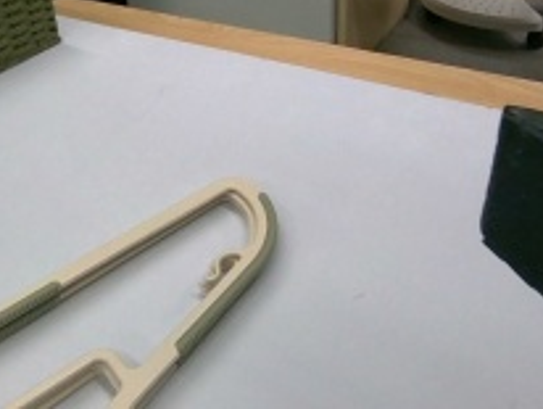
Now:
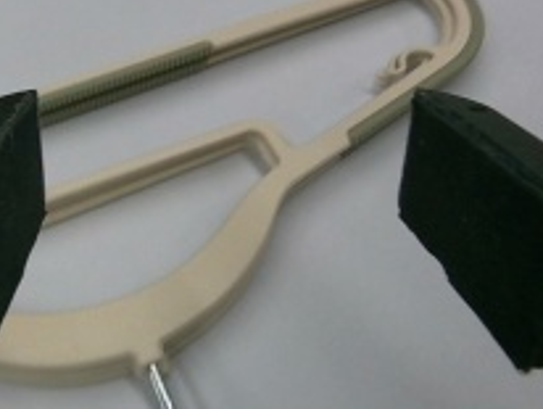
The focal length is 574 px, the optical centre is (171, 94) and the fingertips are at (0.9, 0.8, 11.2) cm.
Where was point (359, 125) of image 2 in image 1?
[185, 335]
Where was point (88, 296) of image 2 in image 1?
out of view
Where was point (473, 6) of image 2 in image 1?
[268, 206]
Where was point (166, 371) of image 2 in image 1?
out of view
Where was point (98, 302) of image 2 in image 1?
out of view
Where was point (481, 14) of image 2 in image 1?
[274, 212]
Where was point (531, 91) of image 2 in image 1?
[320, 270]
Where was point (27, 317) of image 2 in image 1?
out of view
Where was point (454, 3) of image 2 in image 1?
[254, 206]
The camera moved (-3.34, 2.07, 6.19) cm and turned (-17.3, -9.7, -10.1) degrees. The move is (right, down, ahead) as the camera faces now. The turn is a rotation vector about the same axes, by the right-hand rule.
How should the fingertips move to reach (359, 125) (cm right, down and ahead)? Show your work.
Match in image 1: (185, 335)
Lens distortion: small
Corrected for the turn = (185, 335) rotated by (17.3, 9.7, 10.1) degrees = (254, 158)
Shift in x = 254 − 359 = -105 px
Pixels from centre = 254 − 171 = 83 px
Depth = (focal length × move right − pixels from centre × move ahead) ÷ shift = (574 × (-3.34) − 83 × 6.19) ÷ (-105) = (-1917.16 − 513.77) ÷ (-105) = -2430.93 ÷ (-105) = 23.2 cm
Right of the camera = (x − centre x) × depth ÷ focal length = (359 − 171) × 23.2 ÷ 574 = 7.6 cm
Down from the camera = (y − centre y) × depth ÷ focal length = (125 − 94) × 23.2 ÷ 574 = 1.3 cm
From the fingertips = (right, down, depth) − fingertips = (7.6, 1.3, 23.2) − (0.9, 0.8, 11.2) = (6.7, 0.5, 12.0) cm
Between the fingers? no
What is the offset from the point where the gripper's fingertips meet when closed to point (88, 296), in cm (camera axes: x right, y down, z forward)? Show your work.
Match in image 1: out of view, so can't triangulate
Estimated depth ≈ 19.8 cm
Right of the camera = (x − centre x) × depth ÷ focal length = (88 − 171) × 19.8 ÷ 574 = -2.9 cm
Down from the camera = (y − centre y) × depth ÷ focal length = (296 − 94) × 19.8 ÷ 574 = 7.0 cm
From the fingertips = (right, down, depth) − fingertips = (-2.9, 7.0, 19.8) − (0.9, 0.8, 11.2) = (-3.8, 6.2, 8.6) cm
Between the fingers? no
